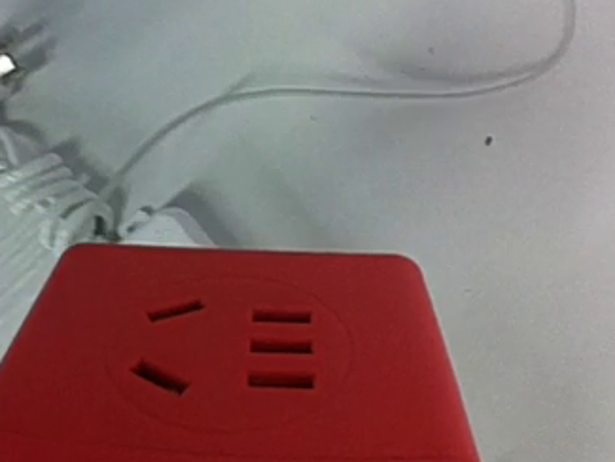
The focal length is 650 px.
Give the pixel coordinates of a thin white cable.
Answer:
[447, 93]

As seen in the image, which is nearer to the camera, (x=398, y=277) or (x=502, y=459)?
(x=398, y=277)

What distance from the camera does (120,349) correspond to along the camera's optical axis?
0.076m

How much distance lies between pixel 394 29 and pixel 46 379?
0.833 ft

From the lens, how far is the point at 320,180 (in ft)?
0.945

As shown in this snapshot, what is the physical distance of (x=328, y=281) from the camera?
0.092 meters

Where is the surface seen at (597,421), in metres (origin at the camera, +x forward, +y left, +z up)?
(0.294, -0.144, -0.095)

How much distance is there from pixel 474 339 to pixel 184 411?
243 millimetres

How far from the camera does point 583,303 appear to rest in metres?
0.292

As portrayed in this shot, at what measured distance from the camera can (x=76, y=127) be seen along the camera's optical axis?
0.934 ft

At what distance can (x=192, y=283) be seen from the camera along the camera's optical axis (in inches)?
3.51

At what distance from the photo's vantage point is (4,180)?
26.2 centimetres

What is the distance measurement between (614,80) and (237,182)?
19.0cm

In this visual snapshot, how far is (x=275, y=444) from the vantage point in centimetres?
6.5

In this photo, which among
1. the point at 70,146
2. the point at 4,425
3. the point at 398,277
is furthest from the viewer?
the point at 70,146

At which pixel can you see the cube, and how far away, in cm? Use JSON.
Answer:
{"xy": [220, 445], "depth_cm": 6.4}

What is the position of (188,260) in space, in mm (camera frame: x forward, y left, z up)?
(95, 17, -4)

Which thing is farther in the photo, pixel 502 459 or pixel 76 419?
pixel 502 459

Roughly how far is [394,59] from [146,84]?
4.50 inches
